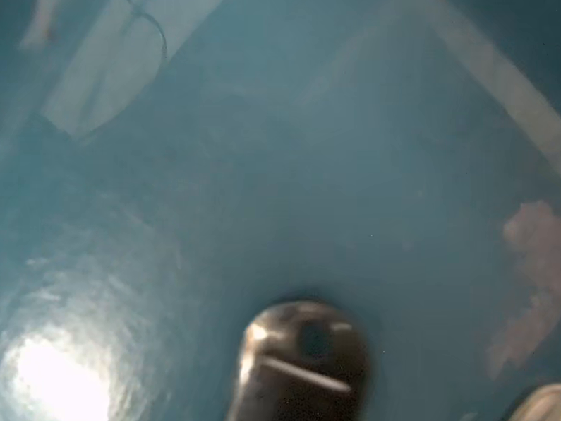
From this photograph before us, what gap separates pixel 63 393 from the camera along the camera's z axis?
0.079 metres

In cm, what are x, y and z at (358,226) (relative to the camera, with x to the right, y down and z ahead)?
(1.3, 0.3, 8.0)

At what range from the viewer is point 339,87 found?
0.078 m

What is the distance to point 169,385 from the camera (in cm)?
8.1

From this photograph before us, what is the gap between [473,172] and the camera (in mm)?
82

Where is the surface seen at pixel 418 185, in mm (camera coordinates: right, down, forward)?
(22, -3, 81)

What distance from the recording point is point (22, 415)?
0.079 metres

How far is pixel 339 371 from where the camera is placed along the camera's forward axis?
8.0 centimetres

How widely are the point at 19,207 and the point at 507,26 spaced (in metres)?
0.080

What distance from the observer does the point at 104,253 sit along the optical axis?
0.252 ft

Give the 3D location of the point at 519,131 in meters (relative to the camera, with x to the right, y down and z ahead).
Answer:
(0.039, -0.011, 0.083)

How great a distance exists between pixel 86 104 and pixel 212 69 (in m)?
0.020

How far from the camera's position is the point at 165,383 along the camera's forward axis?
0.081 m

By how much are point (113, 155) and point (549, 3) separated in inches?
2.72

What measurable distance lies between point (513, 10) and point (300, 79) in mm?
33

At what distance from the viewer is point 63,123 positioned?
7.4 cm
